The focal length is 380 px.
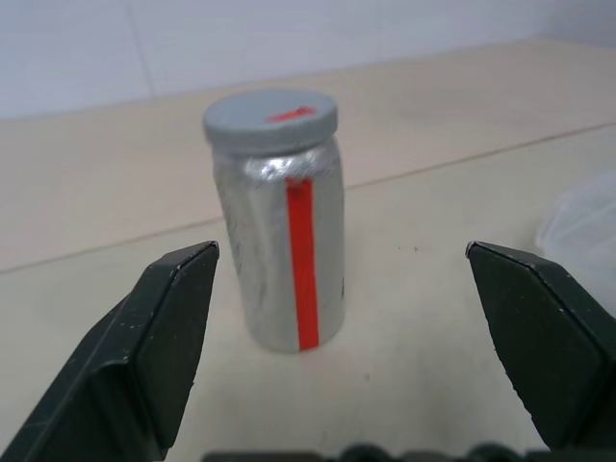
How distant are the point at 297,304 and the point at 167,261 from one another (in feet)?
0.323

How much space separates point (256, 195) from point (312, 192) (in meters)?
0.021

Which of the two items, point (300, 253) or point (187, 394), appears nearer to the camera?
point (187, 394)

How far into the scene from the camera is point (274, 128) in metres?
0.132

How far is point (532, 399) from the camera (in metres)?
0.075

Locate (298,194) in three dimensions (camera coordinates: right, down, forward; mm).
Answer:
(-3, -14, 144)

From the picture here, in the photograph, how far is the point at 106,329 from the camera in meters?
0.063

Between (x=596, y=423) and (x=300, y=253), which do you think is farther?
(x=300, y=253)

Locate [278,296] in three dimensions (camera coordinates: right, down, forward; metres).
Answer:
(-0.013, 0.029, 0.170)

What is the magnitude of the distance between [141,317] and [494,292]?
77 mm

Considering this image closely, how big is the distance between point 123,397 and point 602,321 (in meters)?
0.080

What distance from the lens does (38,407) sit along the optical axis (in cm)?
5.5

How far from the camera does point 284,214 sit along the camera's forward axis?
0.480ft

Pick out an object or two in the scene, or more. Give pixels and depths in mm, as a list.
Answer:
- jar [284, 256]: 157 mm

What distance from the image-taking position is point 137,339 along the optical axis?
60 millimetres

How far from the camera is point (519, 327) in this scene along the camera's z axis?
3.14 inches

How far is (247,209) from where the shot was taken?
0.147 meters
